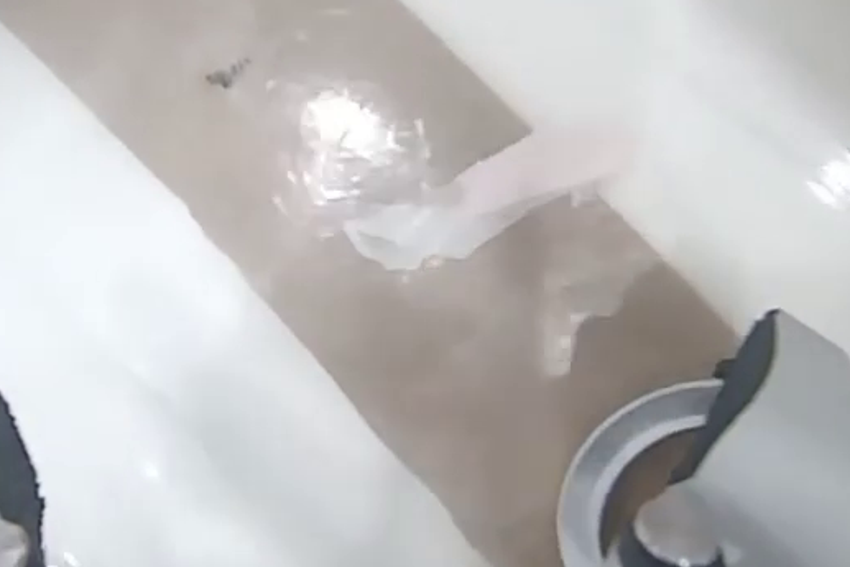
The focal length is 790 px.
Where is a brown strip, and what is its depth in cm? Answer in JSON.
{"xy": [235, 46], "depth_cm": 15.1}
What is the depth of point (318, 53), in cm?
14.7
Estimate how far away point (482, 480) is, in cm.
14.9
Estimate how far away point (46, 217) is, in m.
0.170
